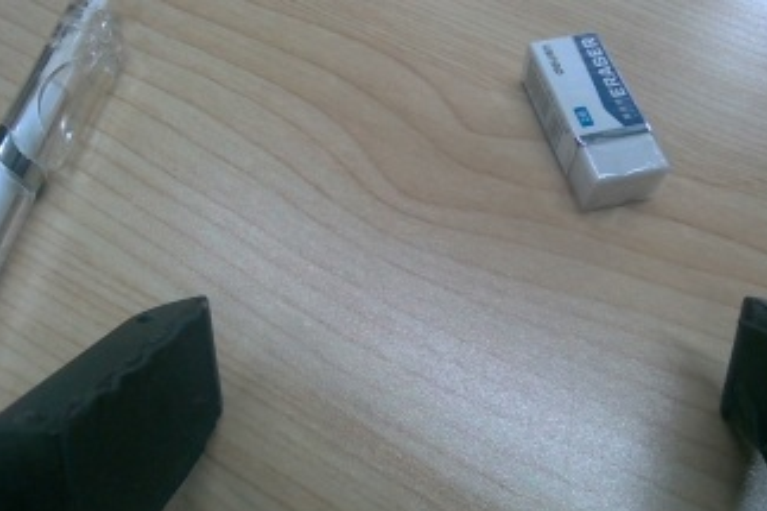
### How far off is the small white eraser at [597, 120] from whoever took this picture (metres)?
Estimated at 0.113 m.

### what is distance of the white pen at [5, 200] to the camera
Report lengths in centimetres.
About 10.9 cm from the camera.

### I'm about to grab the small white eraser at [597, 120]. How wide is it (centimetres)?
2.0 cm

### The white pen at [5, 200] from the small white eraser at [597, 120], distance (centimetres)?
Best guess: 12.9 cm.

